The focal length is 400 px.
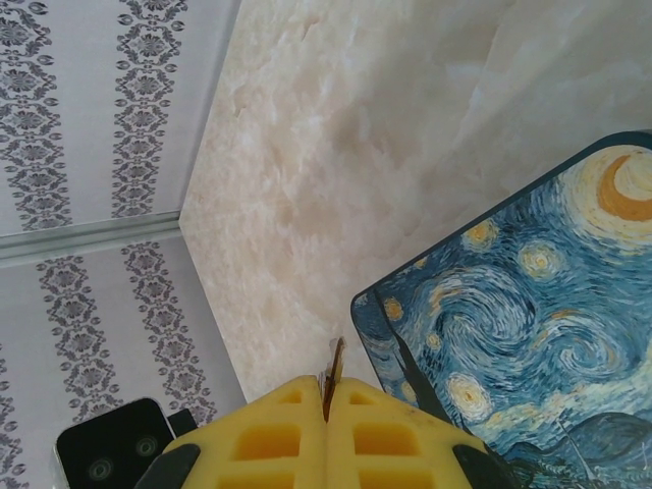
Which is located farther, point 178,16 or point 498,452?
point 178,16

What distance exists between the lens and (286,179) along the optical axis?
416mm

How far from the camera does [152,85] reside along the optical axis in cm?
51.2

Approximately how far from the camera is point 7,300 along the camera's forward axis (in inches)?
24.80

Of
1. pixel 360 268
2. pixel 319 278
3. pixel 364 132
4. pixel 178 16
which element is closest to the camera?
pixel 364 132

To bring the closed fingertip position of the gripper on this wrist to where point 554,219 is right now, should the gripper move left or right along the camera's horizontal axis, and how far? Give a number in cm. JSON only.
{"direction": "right", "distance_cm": 7.8}

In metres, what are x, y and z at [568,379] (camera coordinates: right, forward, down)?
(0.088, 0.145, 0.048)

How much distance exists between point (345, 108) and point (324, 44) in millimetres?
57

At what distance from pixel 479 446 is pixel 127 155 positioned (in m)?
0.659

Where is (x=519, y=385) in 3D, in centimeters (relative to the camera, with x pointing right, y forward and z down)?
(7.8, 16.1, 5.6)

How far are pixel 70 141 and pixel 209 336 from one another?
1.271ft

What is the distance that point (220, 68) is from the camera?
0.507 meters

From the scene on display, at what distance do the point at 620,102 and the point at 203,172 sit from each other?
0.533 m

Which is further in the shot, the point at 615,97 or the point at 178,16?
the point at 178,16

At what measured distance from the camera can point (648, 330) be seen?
122 mm

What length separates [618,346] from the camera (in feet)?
0.423

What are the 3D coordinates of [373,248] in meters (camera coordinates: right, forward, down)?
(0.039, 0.330, -0.001)

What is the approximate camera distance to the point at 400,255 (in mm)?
306

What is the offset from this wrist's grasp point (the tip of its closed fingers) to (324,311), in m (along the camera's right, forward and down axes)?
(-0.002, 0.316, 0.028)

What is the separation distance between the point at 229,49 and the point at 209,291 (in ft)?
1.307

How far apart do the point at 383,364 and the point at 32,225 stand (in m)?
0.675

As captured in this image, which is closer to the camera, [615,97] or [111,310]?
[615,97]

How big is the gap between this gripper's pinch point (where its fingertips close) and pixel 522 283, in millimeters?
96

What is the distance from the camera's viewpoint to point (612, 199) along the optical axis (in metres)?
0.122

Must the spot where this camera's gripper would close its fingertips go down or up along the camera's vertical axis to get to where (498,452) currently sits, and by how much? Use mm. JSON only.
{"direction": "down", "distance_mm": 55}

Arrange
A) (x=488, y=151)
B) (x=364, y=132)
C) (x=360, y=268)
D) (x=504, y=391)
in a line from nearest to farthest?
(x=504, y=391) → (x=488, y=151) → (x=364, y=132) → (x=360, y=268)

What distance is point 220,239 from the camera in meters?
0.601
